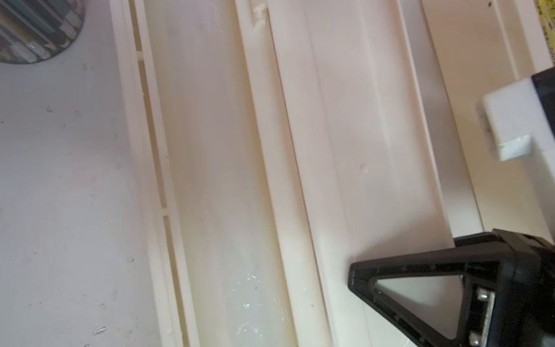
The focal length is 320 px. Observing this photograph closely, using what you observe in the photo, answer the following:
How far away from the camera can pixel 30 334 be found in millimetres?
209

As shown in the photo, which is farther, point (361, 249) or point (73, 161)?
point (73, 161)

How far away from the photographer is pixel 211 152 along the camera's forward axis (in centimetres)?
19.7

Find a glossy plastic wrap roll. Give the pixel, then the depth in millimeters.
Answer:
[227,210], 197 millimeters

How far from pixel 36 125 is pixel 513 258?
0.958 ft

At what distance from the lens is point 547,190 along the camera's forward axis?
0.14 m

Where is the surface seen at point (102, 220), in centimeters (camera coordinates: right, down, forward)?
(-12.4, 3.2, 23.2)

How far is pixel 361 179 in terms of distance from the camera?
17.3cm

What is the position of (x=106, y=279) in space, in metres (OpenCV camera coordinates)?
(-0.118, 0.069, 0.226)

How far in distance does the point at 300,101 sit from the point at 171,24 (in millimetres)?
87

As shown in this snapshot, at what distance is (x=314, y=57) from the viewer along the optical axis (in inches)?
7.35

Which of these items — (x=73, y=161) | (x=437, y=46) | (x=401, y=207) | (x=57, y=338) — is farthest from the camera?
(x=437, y=46)

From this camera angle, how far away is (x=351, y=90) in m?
0.18

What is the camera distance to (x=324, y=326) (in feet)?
0.57

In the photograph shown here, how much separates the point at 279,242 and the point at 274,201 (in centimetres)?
2.2

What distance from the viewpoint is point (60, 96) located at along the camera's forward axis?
0.24 meters

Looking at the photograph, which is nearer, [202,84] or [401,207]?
[401,207]

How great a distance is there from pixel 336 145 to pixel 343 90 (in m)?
0.03
